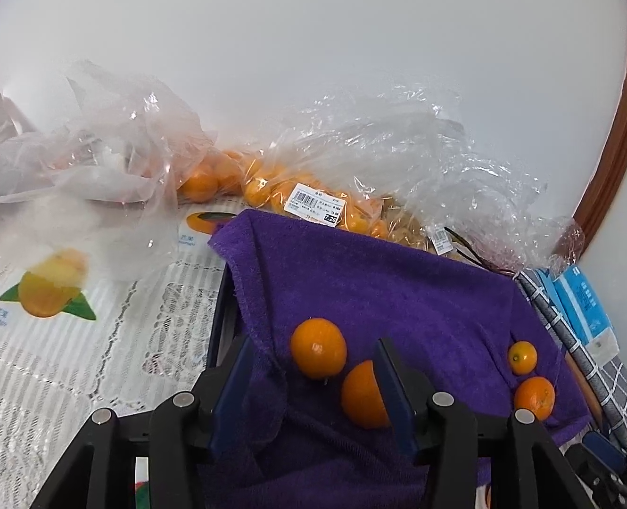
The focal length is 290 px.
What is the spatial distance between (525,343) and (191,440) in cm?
28.0

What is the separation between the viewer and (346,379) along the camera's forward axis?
146mm

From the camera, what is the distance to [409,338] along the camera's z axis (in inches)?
8.35

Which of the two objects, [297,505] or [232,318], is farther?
[232,318]

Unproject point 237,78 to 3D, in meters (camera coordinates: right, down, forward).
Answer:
(-0.092, -0.218, 0.302)

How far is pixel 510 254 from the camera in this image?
37.3 centimetres

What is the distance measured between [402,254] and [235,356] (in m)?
0.206

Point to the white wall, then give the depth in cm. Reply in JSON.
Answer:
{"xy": [317, 61], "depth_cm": 30.1}

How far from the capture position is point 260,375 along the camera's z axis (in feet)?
0.471

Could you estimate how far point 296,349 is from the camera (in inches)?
6.09

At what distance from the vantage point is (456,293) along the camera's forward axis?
28.0cm

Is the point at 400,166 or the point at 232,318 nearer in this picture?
the point at 232,318

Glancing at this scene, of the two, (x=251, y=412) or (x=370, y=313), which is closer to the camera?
(x=251, y=412)

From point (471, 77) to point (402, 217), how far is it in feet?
0.825

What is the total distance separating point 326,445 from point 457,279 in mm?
226

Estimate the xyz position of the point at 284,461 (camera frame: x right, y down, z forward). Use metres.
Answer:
(-0.014, 0.099, 0.112)

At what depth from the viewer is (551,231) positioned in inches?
18.61

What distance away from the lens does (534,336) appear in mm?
240
